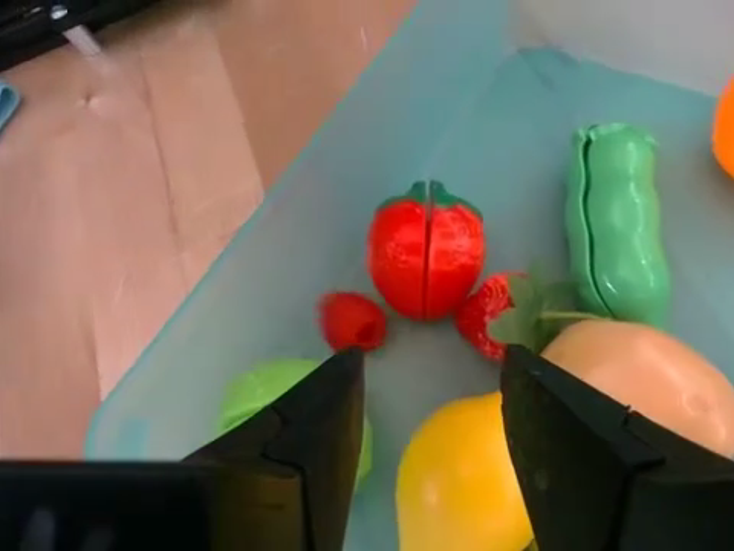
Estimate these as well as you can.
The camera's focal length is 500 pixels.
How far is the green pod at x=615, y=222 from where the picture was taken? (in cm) 16 centimeters.
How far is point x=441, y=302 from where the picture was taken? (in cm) 17 centimeters.
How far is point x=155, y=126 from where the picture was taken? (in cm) 27 centimeters.
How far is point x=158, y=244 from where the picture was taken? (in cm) 24 centimeters.
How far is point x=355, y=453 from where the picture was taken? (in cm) 9 centimeters.
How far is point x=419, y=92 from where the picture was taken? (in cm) 21 centimeters.
